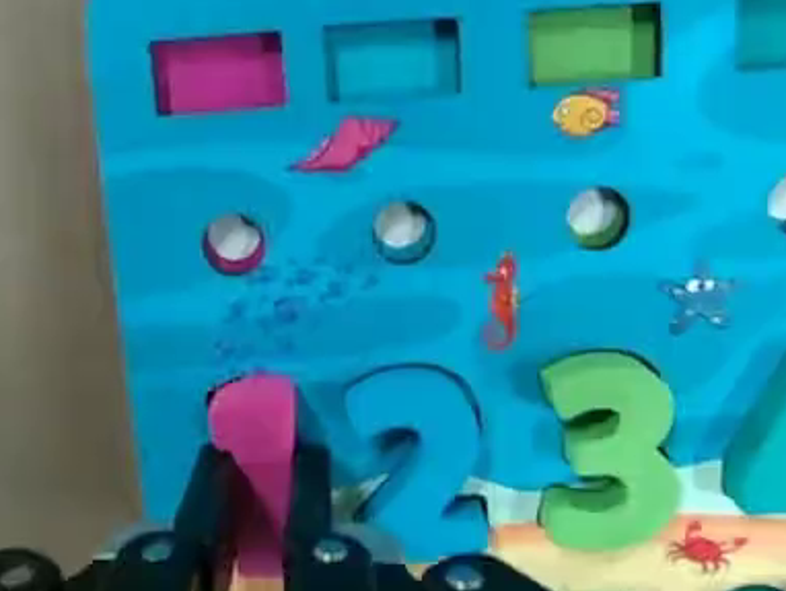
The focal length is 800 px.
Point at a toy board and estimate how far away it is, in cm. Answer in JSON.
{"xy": [583, 219], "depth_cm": 16.7}
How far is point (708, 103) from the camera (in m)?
0.160
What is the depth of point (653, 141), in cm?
16.1
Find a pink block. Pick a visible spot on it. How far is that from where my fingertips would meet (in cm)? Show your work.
Where the fingertips would meet: pixel (267, 488), depth ≈ 15.6 cm
Pink block: pixel (254, 408), depth ≈ 16.4 cm
Ahead = object depth − fingertip depth = 16.4 − 15.6 = 0.8 cm
Right of the fingertips ≈ -0.3 cm
Down from the fingertips ≈ -1.4 cm
Distance = √(ahead² + right² + down²) = √(0.8² + (-0.3)² + (-1.4)²) = 1.6 cm
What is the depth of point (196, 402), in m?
0.172
